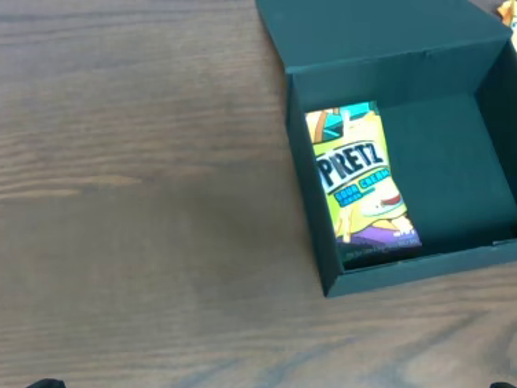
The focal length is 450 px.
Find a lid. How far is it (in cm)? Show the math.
Location: (327, 32)
Endpoints: (271, 36), (509, 36)
Size in the image = 509 − 271 = 238 px
Real size ≈ 20.8 cm
Distance = focal length × real size ÷ size in the image = 450 × 20.8 ÷ 238 = 39.3 cm
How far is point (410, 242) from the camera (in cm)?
37.5
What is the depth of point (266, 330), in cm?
38.7
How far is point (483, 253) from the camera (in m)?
0.34
